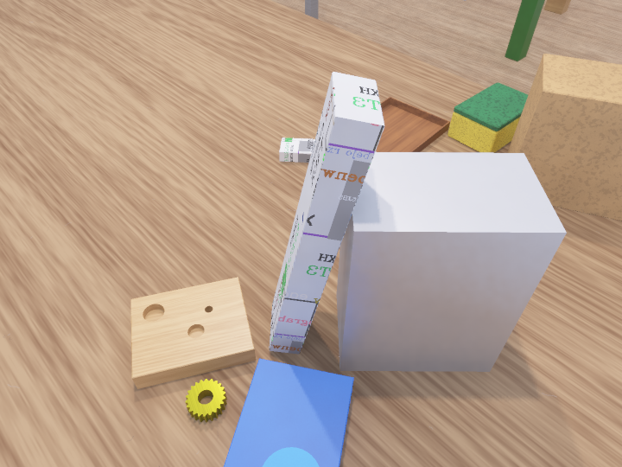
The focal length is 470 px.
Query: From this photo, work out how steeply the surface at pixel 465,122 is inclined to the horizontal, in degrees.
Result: 88 degrees
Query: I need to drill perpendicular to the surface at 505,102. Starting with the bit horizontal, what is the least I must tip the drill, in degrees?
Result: 90 degrees
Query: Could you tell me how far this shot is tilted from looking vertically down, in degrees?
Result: 45 degrees
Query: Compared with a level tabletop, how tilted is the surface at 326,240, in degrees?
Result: 90 degrees
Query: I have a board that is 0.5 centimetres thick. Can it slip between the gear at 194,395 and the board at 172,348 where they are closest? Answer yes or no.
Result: yes
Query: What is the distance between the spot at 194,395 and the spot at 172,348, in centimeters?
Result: 3.7 centimetres
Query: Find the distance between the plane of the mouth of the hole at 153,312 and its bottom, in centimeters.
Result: 0.6 centimetres
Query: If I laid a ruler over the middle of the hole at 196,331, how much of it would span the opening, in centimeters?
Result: 1.2 centimetres
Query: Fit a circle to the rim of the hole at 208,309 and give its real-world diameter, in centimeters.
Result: 0.6 centimetres
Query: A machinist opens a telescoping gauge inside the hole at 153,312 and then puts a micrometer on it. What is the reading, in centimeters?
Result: 1.6 centimetres
